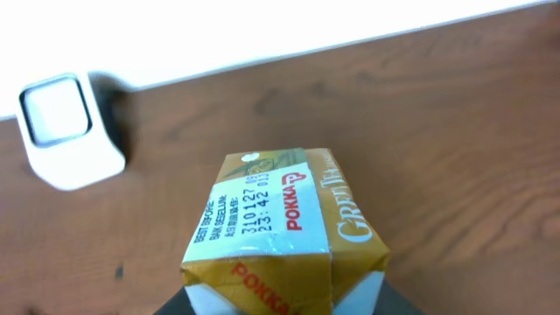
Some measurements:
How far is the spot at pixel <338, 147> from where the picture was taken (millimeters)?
It's 383 millimeters away.

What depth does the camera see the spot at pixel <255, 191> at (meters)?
Looks like 0.082 meters.

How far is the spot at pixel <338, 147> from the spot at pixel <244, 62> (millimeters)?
My estimate is 205 millimeters.

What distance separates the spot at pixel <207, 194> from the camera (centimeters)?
About 36.2 centimeters.

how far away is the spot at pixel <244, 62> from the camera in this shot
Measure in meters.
Around 0.454 meters.

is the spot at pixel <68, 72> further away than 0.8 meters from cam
No.

